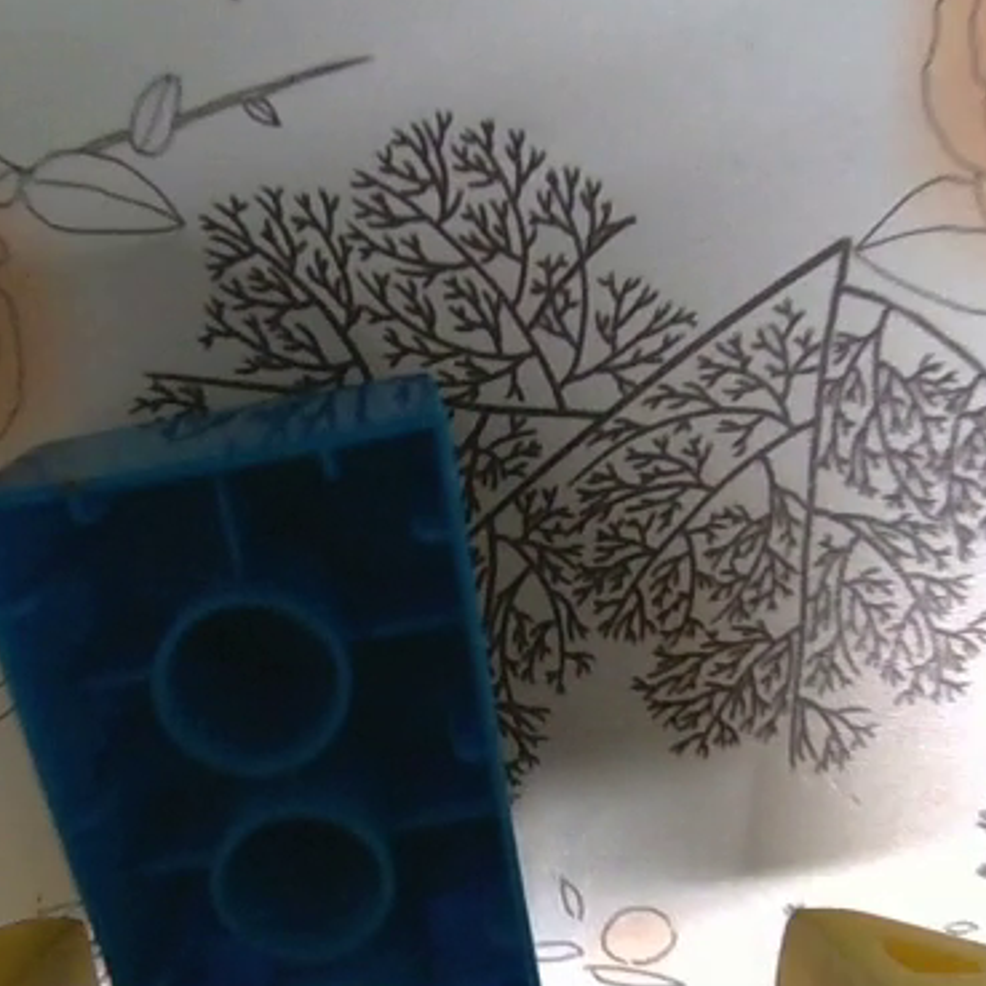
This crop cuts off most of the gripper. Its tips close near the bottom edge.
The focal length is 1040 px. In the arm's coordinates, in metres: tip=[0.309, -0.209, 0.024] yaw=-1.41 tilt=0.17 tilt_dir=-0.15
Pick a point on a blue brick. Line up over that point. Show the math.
Blue brick: pixel (265, 821)
Going straight down, the gripper lands at: (440, 959)
Offset right in the picture ≈ -0.012 m
Offset up in the picture ≈ 0.023 m
Picture right, in the arm's axes = (cos(yaw), sin(yaw)) = (cos(-1.41), sin(-1.41)) = (0.160, -0.987)
Picture up, in the arm's axes = (-sin(yaw), cos(yaw)) = (0.987, 0.160)
Move = offset right * picture right + offset up * picture up = -0.012 * (0.160, -0.987) + 0.023 * (0.987, 0.160) = (0.021, 0.016) m
New position = tip + move = (0.309, -0.209) + (0.021, 0.016) = (0.330, -0.193) m
Distance to move = sqrt(0.021^2 + 0.016^2) = 0.026 m
Already lined up (within 0.02 m)? 0.026 >= 0.02, so no
